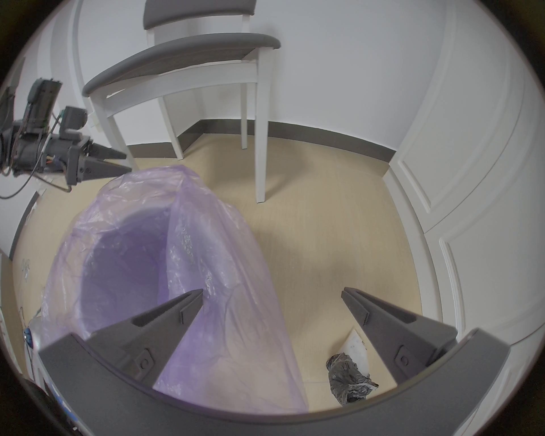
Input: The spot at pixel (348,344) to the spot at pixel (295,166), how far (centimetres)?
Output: Around 64.9 centimeters.
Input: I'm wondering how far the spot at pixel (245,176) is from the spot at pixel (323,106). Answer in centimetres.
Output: Around 54.0 centimeters.
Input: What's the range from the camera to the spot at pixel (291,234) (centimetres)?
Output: Around 43.6 centimeters.
